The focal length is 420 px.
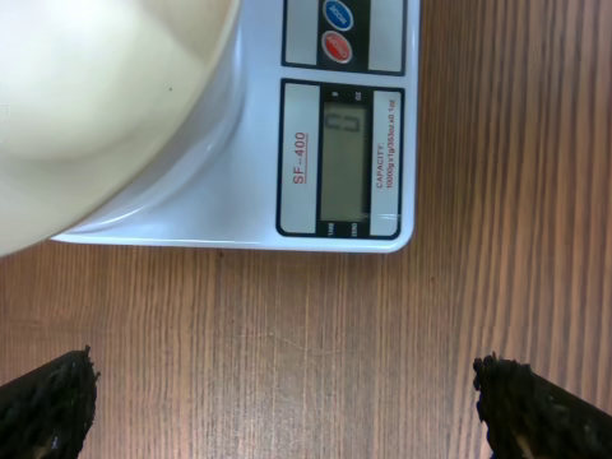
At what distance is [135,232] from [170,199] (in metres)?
0.021

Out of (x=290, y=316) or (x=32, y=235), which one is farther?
(x=290, y=316)

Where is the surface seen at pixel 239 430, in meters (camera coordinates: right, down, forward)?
(-0.033, 0.097, 0.199)

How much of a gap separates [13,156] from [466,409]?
227 millimetres

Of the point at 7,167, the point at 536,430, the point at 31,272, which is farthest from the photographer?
the point at 31,272

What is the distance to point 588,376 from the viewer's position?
204 millimetres

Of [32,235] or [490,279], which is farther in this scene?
[490,279]

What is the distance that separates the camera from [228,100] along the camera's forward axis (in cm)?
16.8

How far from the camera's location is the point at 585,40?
0.669ft

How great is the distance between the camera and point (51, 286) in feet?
0.647

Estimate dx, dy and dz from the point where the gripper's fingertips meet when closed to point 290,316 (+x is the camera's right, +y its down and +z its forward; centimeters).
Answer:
(-0.5, 0.8, 10.5)

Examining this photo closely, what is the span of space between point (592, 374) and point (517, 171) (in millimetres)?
106

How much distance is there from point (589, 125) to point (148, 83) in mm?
205

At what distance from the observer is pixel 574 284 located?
8.02 inches

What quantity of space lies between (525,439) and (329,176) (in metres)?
0.122

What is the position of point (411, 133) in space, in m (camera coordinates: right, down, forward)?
(0.047, -0.043, 0.186)

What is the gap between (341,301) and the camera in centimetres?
20.0

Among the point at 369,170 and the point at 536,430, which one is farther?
the point at 369,170

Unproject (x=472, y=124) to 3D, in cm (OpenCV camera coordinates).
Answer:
(8.1, -5.1, 20.2)

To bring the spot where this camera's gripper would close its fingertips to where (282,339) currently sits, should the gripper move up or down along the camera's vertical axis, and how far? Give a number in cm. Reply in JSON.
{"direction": "down", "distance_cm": 1.9}

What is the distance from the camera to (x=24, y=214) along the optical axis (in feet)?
0.414

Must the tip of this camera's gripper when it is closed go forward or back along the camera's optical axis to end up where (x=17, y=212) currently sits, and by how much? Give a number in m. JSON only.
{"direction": "forward", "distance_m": 0.032}

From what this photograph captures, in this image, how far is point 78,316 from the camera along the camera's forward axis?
0.648 ft

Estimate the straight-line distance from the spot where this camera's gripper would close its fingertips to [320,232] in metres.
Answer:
0.091

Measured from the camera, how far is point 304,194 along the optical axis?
179 mm

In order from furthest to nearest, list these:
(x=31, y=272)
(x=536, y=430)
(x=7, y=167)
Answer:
(x=31, y=272), (x=7, y=167), (x=536, y=430)
